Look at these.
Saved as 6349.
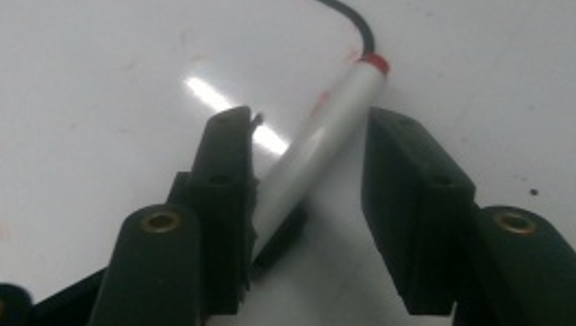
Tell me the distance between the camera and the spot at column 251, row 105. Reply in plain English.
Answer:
Estimated at 0.137 m.
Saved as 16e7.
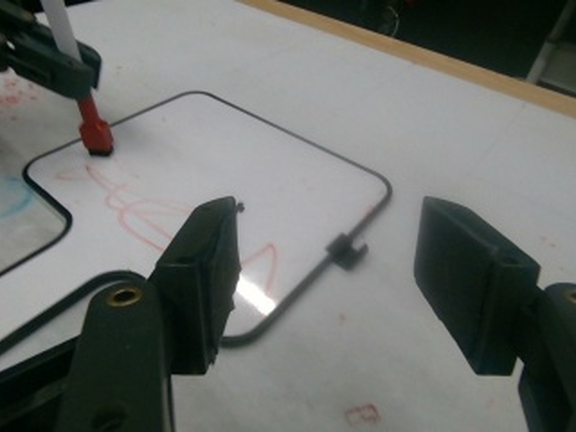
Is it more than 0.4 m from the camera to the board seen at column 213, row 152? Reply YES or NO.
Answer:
NO
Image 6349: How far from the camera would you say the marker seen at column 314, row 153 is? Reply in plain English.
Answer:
Approximately 0.126 m.
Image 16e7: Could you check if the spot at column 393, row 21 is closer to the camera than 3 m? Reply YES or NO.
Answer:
YES
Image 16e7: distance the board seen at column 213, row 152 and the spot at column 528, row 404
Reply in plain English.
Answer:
Just about 0.251 m.
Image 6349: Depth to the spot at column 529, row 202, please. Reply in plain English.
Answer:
About 0.128 m from the camera.
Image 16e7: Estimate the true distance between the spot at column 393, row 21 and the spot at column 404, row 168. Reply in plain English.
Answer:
Approximately 1.739 m.
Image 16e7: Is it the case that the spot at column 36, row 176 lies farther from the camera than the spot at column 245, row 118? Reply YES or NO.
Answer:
NO
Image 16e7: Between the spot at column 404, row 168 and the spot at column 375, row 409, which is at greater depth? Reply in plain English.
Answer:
That's the spot at column 404, row 168.
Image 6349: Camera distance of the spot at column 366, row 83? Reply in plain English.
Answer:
0.137 m.
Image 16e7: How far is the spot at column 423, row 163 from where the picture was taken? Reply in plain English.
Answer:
Around 0.292 m.
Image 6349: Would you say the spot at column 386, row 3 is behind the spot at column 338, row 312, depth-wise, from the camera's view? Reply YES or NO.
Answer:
YES
